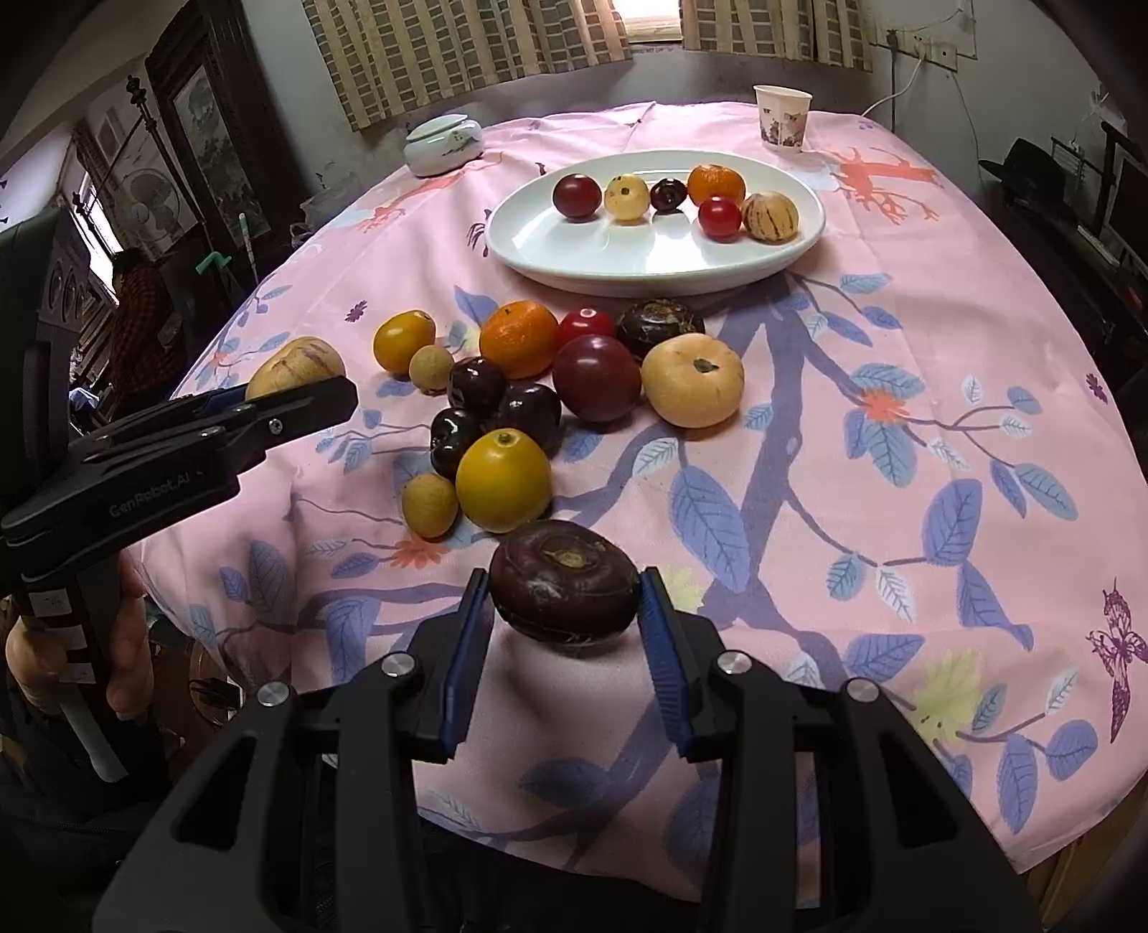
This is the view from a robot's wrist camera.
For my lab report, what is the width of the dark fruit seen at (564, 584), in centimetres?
approximately 3.9 centimetres

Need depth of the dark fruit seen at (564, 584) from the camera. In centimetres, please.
approximately 10.6 centimetres

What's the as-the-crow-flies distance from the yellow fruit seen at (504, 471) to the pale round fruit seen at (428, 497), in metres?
approximately 0.040 metres

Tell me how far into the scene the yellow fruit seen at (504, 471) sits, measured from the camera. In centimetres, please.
approximately 16.4 centimetres

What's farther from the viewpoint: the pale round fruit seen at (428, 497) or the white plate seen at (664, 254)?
the white plate

